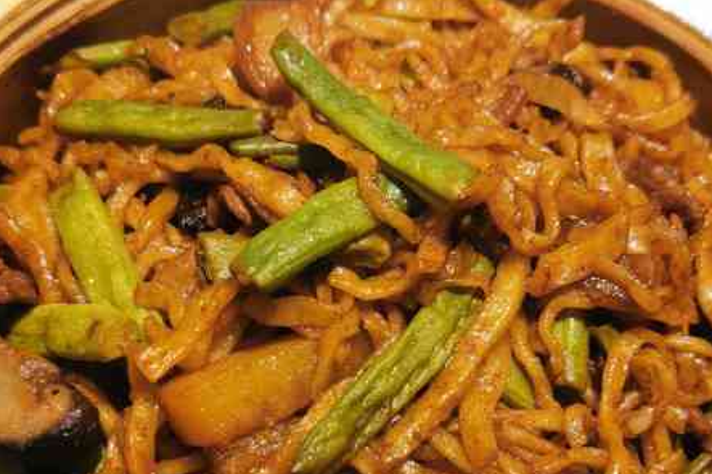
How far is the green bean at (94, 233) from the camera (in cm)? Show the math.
Opposite edges: (68, 174), (129, 315)
Actual span ≈ 3.5 cm
Span in the image = √((129 − 68)² + (315 − 174)²) = 154 px
Focal length ≈ 1170 px
Distance = focal length × actual span ÷ span in the image = 1170 × 3.5 ÷ 154 = 26.6 cm
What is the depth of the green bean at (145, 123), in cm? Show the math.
Opposite edges: (54, 115), (262, 133)
Actual span ≈ 5.0 cm
Span in the image = √((262 − 54)² + (133 − 115)²) = 209 px
Distance = focal length × actual span ÷ span in the image = 1170 × 5.0 ÷ 209 = 28.0 cm
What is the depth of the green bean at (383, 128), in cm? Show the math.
Opposite edges: (272, 52), (472, 197)
Actual span ≈ 5.9 cm
Span in the image = √((472 − 272)² + (197 − 52)²) = 247 px
Distance = focal length × actual span ÷ span in the image = 1170 × 5.9 ÷ 247 = 27.9 cm
